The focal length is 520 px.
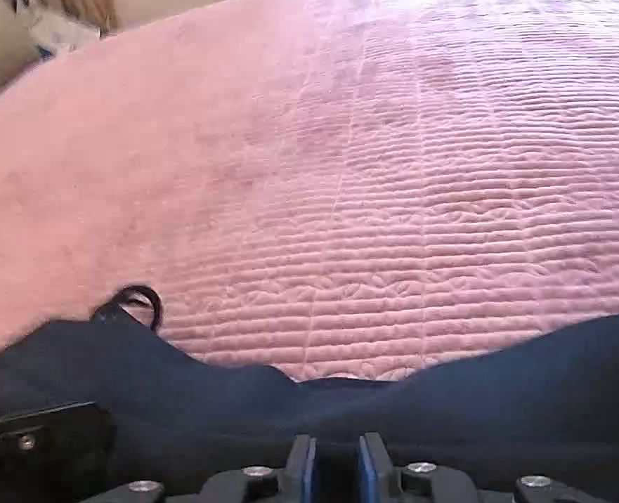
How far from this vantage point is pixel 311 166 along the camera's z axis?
439 mm

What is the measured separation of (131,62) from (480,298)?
0.842 meters

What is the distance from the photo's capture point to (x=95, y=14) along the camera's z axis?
1.756m

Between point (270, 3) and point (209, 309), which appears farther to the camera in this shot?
point (270, 3)

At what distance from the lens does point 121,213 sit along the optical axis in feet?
1.522

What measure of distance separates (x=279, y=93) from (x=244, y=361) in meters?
0.375

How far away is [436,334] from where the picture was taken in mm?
267

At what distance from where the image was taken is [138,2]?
1783 millimetres

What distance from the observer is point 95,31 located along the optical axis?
174.5 centimetres

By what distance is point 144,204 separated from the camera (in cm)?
46.5

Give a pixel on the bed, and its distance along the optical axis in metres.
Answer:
(401, 145), 0.427 metres

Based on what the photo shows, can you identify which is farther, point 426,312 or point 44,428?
point 426,312

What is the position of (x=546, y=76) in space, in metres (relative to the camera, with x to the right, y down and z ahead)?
(0.236, -0.185, 0.474)

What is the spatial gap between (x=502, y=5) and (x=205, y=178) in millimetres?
531

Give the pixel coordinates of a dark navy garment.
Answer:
(576,412)

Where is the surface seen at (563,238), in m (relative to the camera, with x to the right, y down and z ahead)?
(0.155, -0.011, 0.295)

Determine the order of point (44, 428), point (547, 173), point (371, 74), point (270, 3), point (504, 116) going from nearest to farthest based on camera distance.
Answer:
1. point (44, 428)
2. point (547, 173)
3. point (504, 116)
4. point (371, 74)
5. point (270, 3)

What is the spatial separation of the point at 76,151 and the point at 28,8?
143.2 centimetres

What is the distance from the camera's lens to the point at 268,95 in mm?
581
